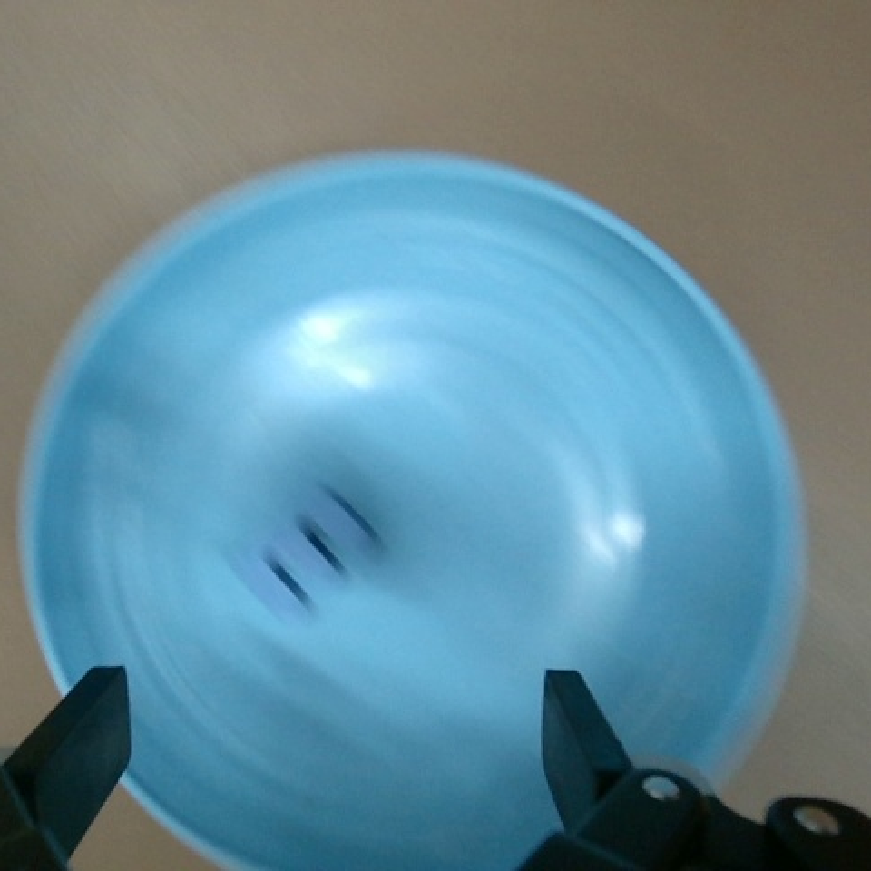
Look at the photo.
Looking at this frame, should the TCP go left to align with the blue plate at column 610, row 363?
No
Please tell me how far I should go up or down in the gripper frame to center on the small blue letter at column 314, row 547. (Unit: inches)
In the gripper's frame, the vertical correction needed to align with the small blue letter at column 314, row 547 is 1.2 in up.
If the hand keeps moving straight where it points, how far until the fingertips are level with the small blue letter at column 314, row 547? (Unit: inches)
The approach-axis offset between the TCP and the small blue letter at column 314, row 547 is 1.4 in.
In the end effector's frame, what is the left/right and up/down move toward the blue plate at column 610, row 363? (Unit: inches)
To center the blue plate at column 610, row 363 on the tool axis, the gripper moves 2.8 in right and 3.2 in up.
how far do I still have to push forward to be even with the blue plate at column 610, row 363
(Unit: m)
Measured along the approach axis, the fingertips are short of the blue plate at column 610, row 363 by 0.028 m.
